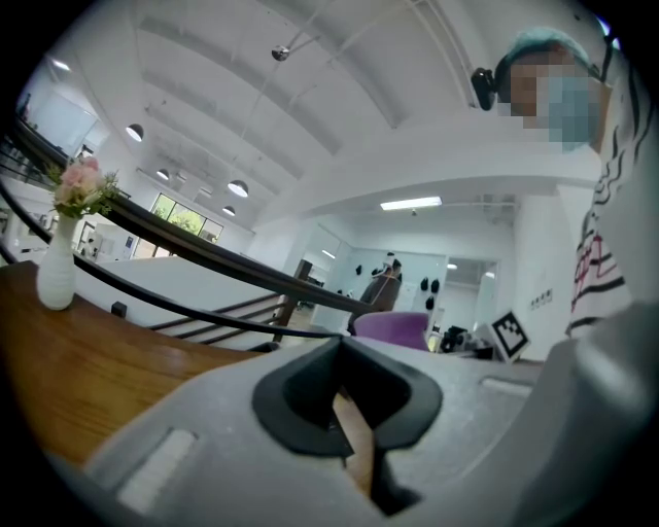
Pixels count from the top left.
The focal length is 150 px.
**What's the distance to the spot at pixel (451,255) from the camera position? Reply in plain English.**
2.83 m, roughly.

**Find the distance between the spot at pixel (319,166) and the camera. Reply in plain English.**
Its depth is about 3.37 m.

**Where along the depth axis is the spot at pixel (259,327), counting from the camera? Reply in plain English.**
Depth: 0.57 m.

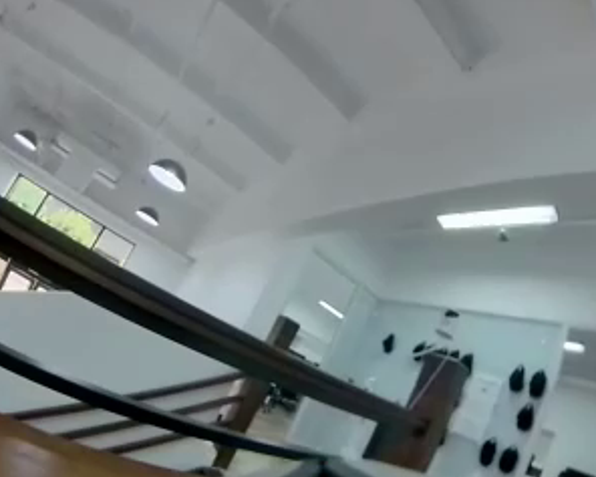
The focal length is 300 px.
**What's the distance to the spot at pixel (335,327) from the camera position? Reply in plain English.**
4.25 m, roughly.

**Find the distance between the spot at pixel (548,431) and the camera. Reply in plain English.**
Its depth is about 3.02 m.

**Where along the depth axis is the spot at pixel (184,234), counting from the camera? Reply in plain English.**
Depth: 6.24 m.

